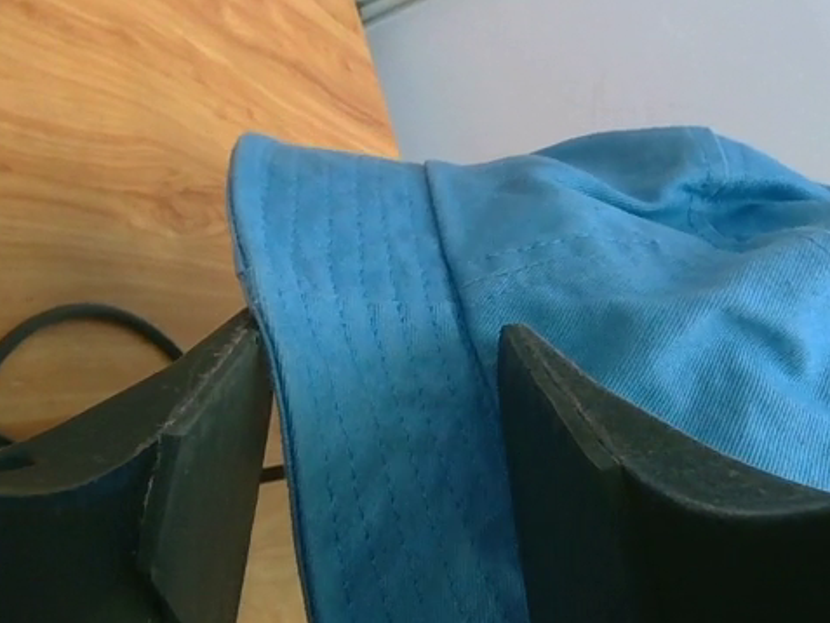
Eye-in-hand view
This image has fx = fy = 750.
Prompt: If you cut the photo vertically between the blue hat and the brim, would the brim be on the left-hand piece?
Response: yes

Prompt: To move the blue hat closer to the middle of the picture, which way would it have to go, right or left?
Response: left

Prompt: In OpenGL-style texture coordinates with v = 0 at the bottom of the image, which has the greater v, the blue hat or the brim?
Response: the blue hat

